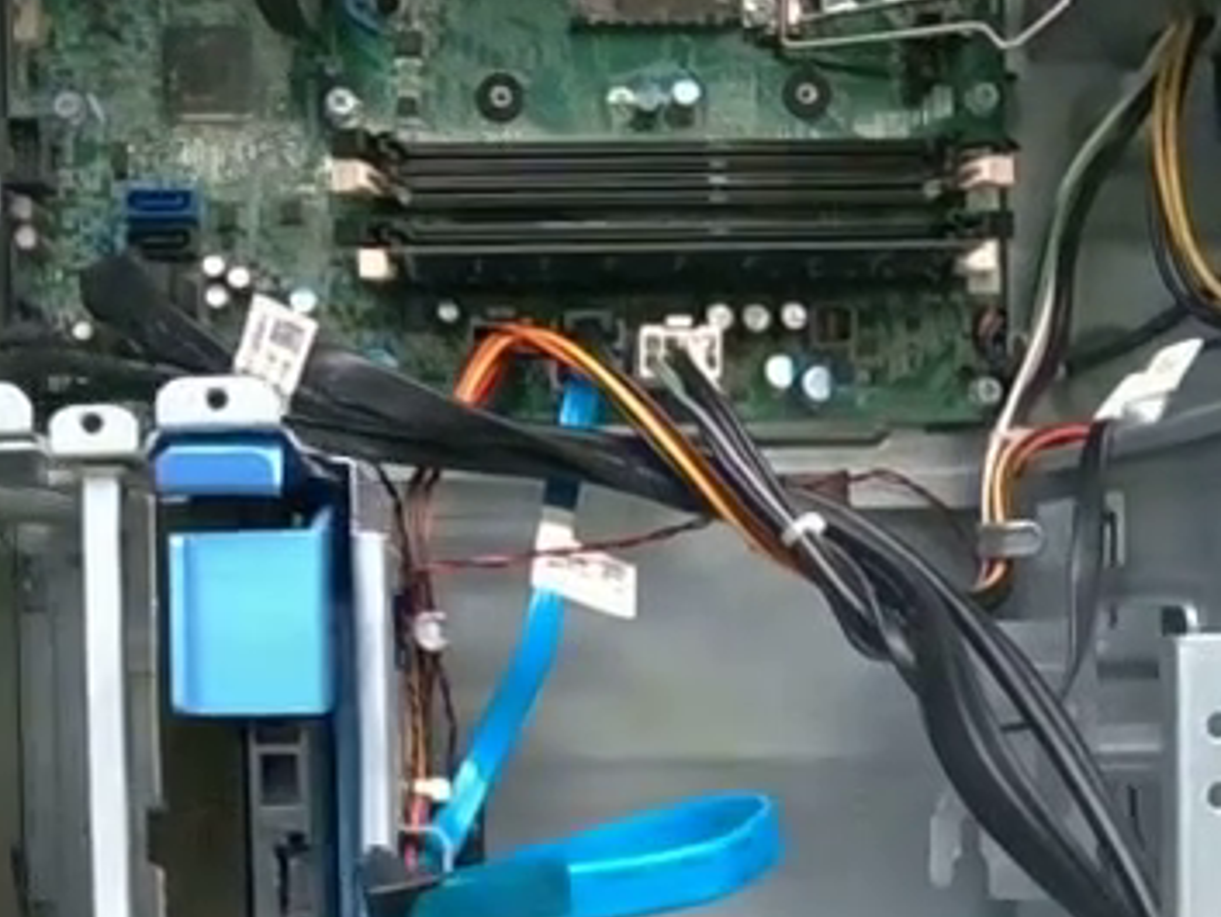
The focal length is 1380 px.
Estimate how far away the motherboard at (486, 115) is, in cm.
33.4
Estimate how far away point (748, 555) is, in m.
0.36
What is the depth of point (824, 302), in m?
0.33
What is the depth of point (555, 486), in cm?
29.5
